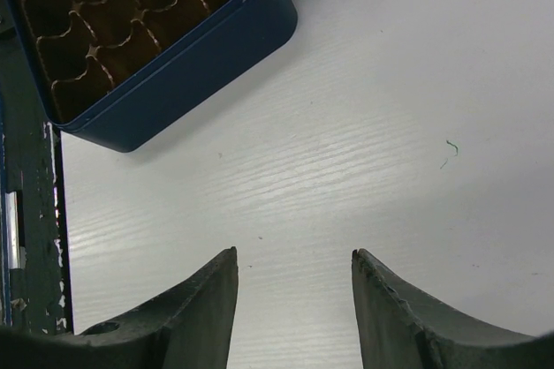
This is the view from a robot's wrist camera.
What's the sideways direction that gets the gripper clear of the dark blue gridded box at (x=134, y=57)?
right
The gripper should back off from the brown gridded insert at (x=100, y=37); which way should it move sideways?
right
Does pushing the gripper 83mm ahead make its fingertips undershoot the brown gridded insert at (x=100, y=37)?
yes
